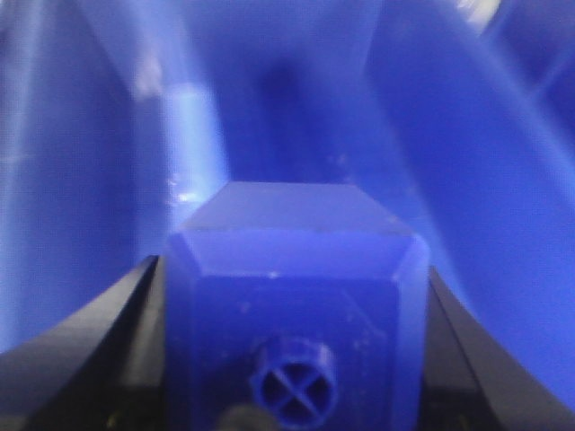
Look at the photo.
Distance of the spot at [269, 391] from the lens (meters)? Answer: approximately 0.071 m
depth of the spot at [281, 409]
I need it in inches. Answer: approximately 2.8 in
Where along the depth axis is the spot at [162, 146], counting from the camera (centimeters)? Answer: approximately 47.5 cm
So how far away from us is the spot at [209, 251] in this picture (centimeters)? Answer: approximately 7.4 cm
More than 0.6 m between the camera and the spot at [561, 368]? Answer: no
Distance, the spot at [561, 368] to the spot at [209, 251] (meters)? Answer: approximately 0.323 m
